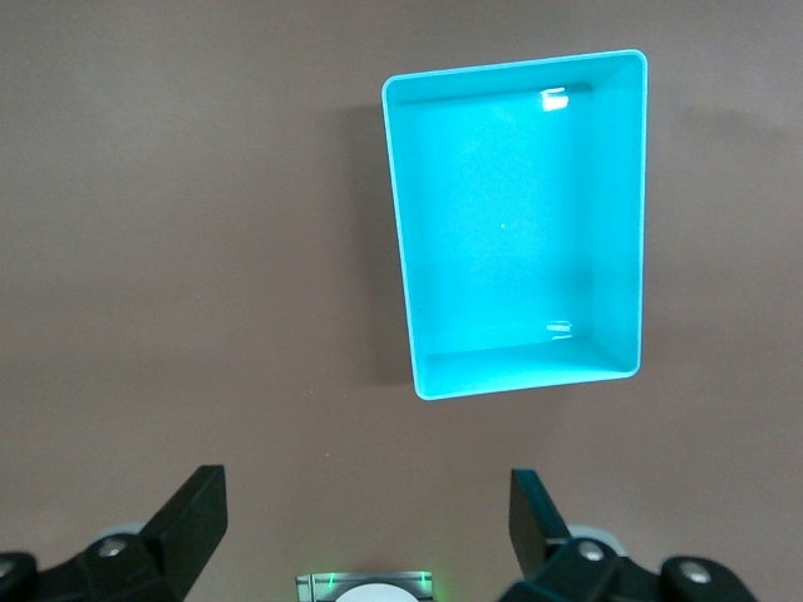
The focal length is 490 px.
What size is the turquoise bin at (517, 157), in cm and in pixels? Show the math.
Real span ≈ 32.0 cm
Opposite edges: (512, 63), (548, 385)
Span in pixels = √((548 − 512)² + (385 − 63)²) = 324 px
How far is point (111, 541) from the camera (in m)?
0.11
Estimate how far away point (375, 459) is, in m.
0.65
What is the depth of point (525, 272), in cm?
58.4
